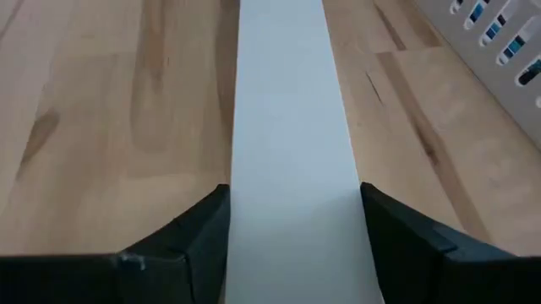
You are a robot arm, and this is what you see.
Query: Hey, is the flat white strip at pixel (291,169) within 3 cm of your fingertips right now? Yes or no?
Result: yes
